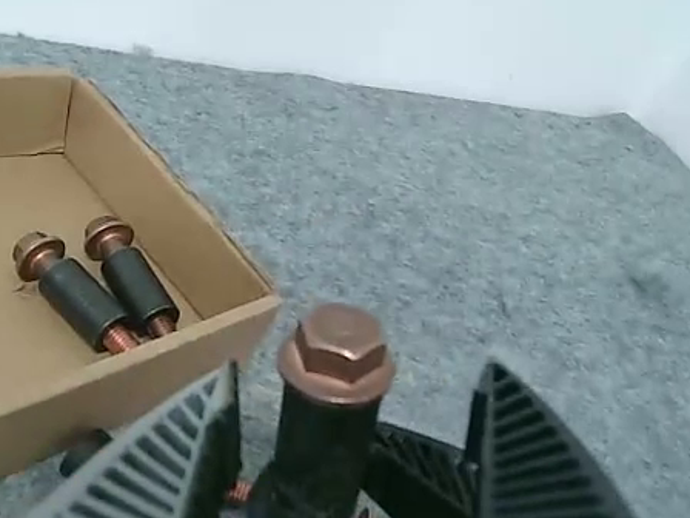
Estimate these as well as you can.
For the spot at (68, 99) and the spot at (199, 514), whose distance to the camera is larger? The spot at (68, 99)
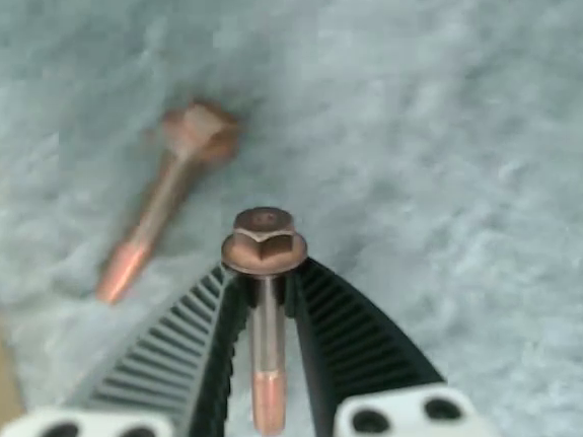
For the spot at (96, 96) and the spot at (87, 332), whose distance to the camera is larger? The spot at (87, 332)
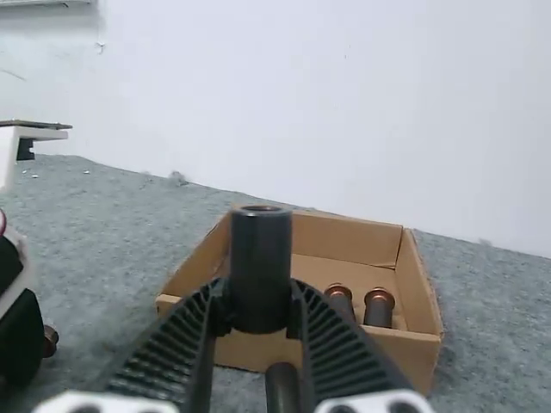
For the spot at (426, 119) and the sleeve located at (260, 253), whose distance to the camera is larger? The spot at (426, 119)
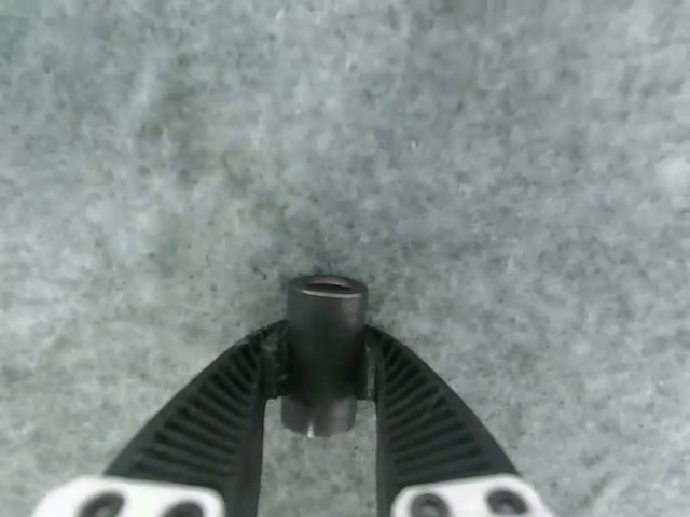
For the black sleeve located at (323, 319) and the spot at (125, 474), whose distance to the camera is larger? The black sleeve located at (323, 319)
